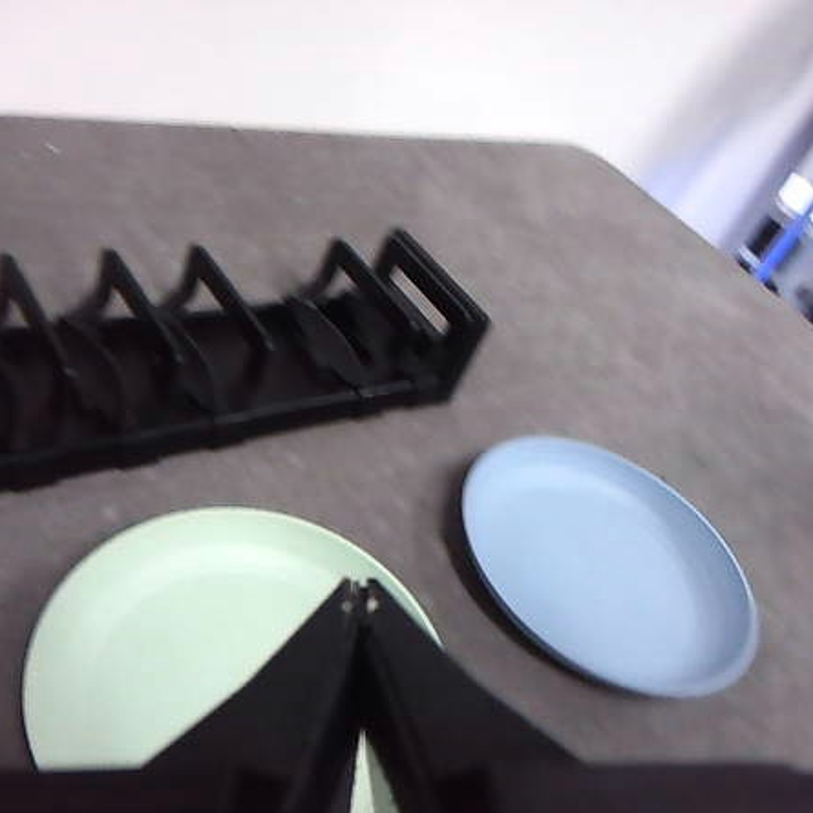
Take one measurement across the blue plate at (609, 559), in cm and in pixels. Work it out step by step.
True size ≈ 20.2 cm
Edge pixels: (467, 472), (746, 667)
Size in the image = √((746 − 467)² + (667 − 472)²) = 340 px
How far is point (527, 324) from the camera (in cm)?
74.3
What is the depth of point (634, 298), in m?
0.851
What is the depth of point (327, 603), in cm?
11.9
